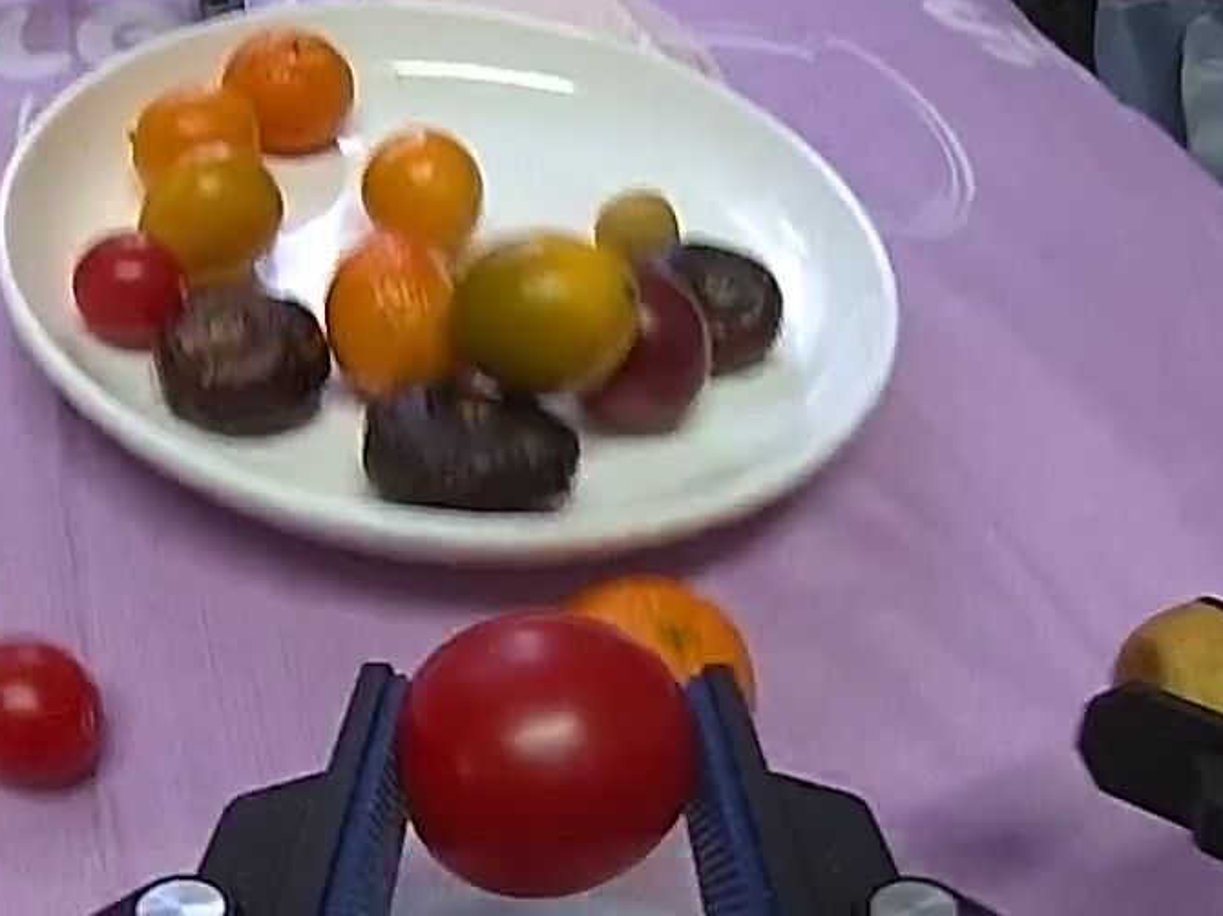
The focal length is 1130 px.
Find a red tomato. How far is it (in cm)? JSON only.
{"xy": [543, 734], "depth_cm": 10.2}
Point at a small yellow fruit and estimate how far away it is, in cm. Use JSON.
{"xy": [1192, 652], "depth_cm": 14.4}
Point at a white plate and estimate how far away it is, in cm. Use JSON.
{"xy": [563, 115], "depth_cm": 39.3}
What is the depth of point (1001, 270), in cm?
38.1
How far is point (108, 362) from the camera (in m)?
0.26
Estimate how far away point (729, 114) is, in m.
0.38
